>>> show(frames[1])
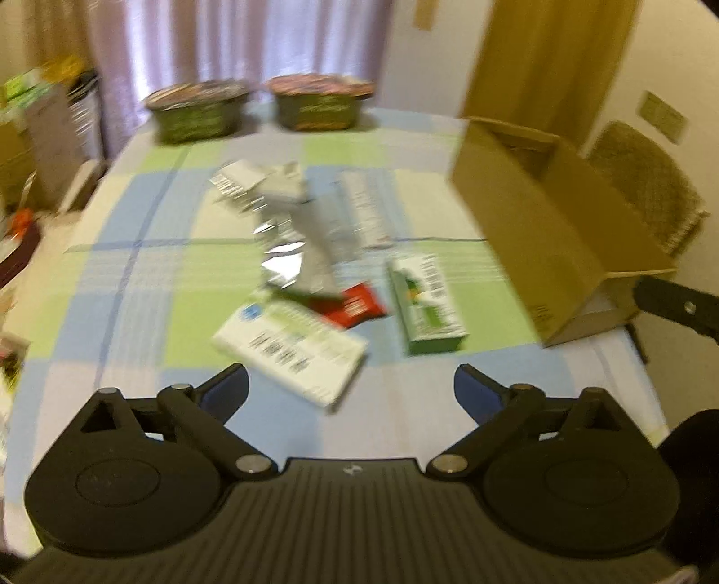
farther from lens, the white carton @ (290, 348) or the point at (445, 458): The white carton @ (290, 348)
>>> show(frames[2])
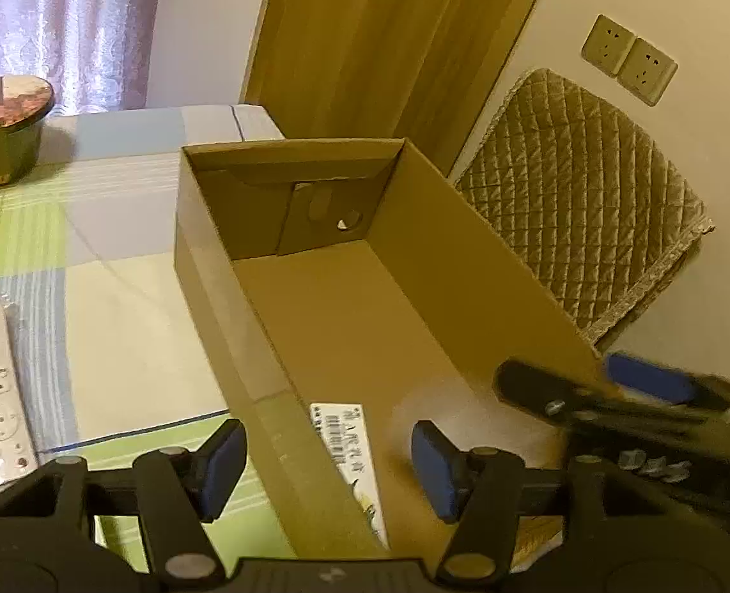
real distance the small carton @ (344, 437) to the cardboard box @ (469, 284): 16.4 cm
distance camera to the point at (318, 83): 62.4 cm
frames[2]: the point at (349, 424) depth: 36.5 cm
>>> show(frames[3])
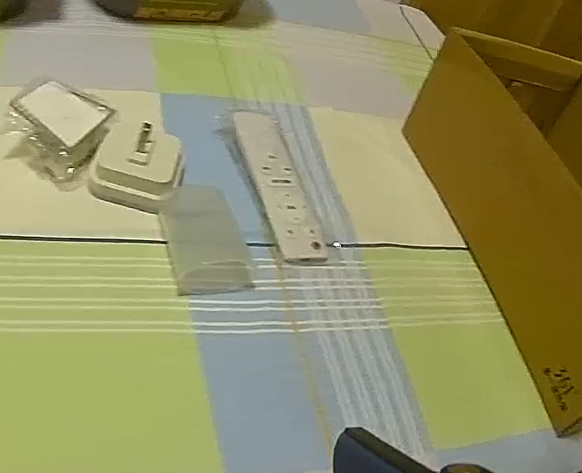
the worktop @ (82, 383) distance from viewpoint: 33.5 cm
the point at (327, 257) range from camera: 47.2 cm
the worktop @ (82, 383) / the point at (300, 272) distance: 18.2 cm
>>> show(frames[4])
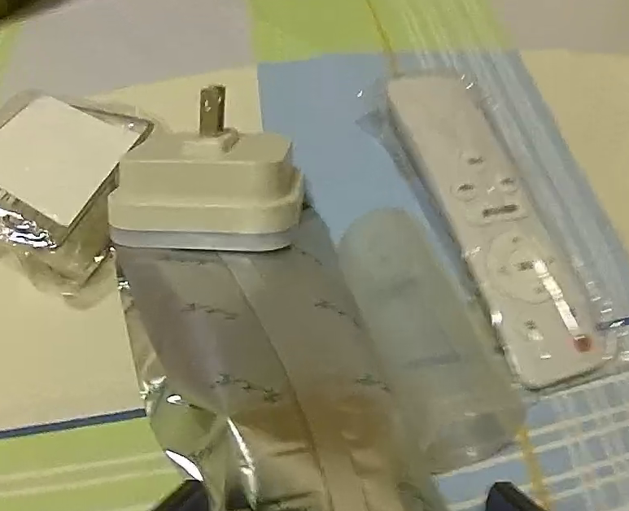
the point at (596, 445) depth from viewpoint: 19.0 cm
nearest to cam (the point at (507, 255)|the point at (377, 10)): The point at (507, 255)
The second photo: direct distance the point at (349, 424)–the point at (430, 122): 56.4 cm
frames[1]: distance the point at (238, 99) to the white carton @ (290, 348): 46.0 cm
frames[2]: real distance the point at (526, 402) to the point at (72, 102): 152.2 cm
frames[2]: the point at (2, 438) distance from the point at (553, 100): 79.4 cm
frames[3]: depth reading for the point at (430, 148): 58.0 cm
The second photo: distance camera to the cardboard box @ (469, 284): 40.0 cm
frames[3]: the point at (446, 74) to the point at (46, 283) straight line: 39.3 cm
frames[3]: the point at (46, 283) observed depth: 37.0 cm
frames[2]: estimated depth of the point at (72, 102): 117.7 cm
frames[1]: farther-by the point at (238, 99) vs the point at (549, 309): 15.3 cm
